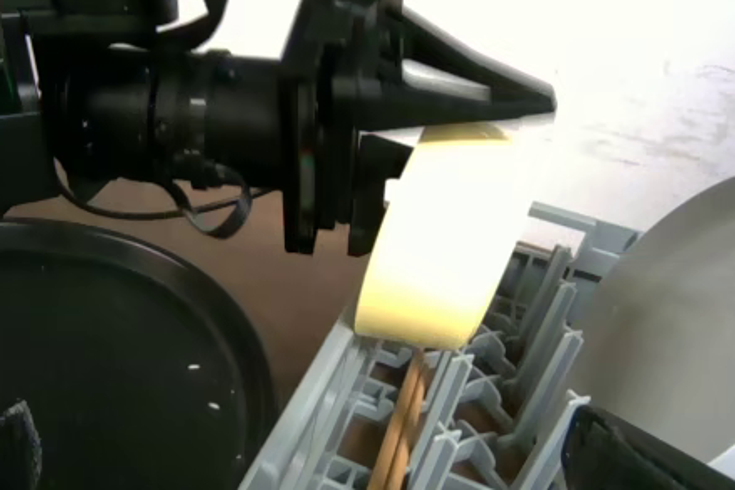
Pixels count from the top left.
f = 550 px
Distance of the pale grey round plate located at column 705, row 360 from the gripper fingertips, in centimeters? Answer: 25.6 centimeters.
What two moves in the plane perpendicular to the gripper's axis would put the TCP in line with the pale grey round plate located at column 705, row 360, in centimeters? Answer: 19.6 centimeters to the right, then 9.2 centimeters down.
